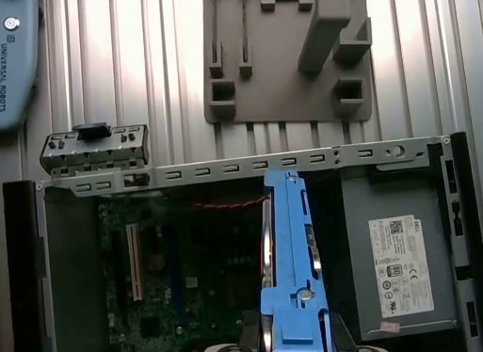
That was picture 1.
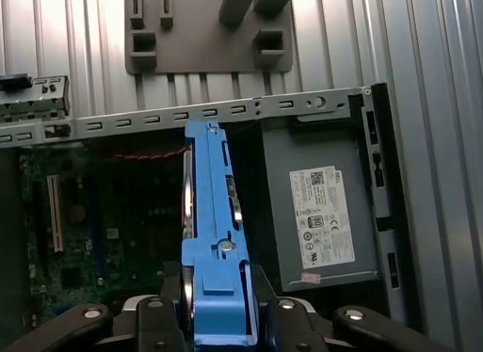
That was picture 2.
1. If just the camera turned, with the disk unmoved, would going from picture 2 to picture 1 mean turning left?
yes
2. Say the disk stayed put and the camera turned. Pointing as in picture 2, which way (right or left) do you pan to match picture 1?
left
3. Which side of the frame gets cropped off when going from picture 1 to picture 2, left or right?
left
